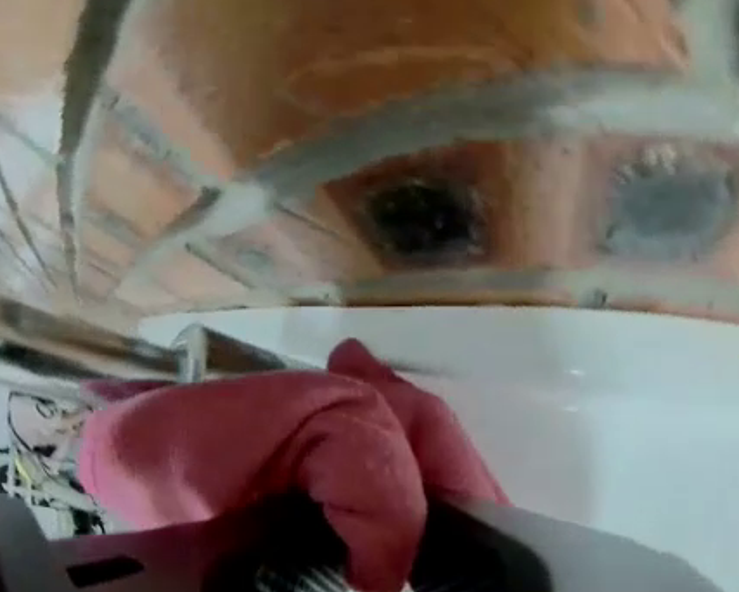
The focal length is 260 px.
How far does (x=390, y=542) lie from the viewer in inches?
2.28

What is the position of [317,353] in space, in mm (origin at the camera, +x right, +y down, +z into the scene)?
(-28, 30, 134)

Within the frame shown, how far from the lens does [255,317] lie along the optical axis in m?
0.163

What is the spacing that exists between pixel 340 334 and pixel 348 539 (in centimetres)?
8.8

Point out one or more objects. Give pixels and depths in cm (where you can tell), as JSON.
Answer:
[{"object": "cloth", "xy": [282, 449], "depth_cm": 7.1}, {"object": "faucet", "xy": [90, 345]}]

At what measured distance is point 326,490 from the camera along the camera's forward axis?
65 mm

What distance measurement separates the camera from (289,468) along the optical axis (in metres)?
0.070

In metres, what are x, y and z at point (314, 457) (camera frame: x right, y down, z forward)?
(-0.018, 0.050, 0.070)

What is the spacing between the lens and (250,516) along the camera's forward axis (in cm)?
5.5

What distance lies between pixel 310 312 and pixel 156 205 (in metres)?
0.085

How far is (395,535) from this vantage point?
5.9 centimetres

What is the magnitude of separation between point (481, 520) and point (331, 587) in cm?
6.2

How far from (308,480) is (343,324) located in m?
0.073

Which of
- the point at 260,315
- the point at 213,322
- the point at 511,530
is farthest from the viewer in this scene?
the point at 213,322

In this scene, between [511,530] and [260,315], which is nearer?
[511,530]

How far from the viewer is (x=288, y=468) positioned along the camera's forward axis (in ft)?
0.231

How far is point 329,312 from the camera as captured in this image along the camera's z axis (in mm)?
132

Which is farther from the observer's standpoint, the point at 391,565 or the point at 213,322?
the point at 213,322
